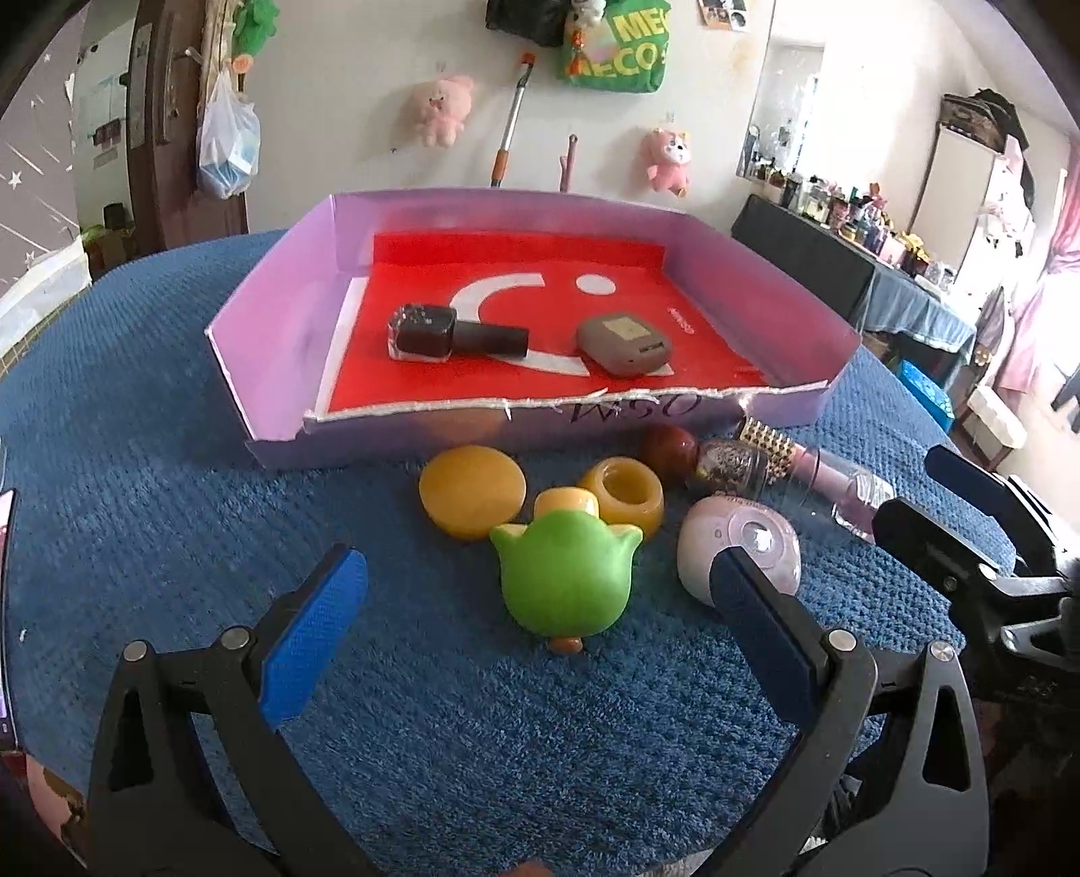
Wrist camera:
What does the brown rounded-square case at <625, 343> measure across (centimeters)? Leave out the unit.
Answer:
5.2
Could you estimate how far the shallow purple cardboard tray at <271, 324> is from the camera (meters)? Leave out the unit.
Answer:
0.163
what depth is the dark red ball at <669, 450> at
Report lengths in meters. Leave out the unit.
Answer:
0.168
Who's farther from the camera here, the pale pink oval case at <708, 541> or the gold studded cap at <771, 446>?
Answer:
gold studded cap
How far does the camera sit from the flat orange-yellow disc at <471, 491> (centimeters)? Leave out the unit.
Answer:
14.2
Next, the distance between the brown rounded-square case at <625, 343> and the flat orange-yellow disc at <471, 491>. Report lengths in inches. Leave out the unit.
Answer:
5.2
